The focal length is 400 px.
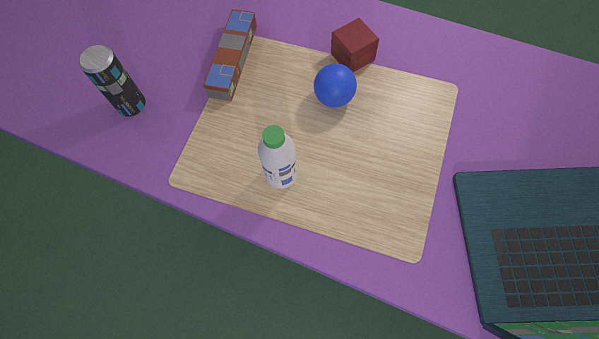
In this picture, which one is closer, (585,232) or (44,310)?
(585,232)

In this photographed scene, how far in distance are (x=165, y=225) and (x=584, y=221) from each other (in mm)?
1232

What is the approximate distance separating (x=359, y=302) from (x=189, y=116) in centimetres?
87.7

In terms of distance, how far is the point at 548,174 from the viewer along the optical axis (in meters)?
0.628

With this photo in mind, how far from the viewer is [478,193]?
620 millimetres

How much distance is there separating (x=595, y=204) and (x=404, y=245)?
298 mm

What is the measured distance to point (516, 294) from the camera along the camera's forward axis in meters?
0.559

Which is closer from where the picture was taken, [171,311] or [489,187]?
[489,187]

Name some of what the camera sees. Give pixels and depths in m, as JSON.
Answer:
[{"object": "block", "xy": [354, 44], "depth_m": 0.684}, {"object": "can", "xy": [111, 80], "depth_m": 0.621}, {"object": "ball", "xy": [335, 85], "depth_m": 0.643}, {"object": "bottle", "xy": [277, 157], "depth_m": 0.554}]

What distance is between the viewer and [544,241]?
1.924 ft

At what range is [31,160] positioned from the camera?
1551 mm

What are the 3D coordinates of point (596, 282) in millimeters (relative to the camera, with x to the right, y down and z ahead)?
(417, 158, 560)

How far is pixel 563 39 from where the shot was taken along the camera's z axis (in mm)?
1680

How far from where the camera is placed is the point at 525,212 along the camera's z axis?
605 mm

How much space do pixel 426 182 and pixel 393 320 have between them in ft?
2.569

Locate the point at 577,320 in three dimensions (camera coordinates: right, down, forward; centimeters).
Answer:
(37.5, 20.4, 53.8)

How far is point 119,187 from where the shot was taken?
1491mm

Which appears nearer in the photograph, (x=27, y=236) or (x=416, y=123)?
(x=416, y=123)
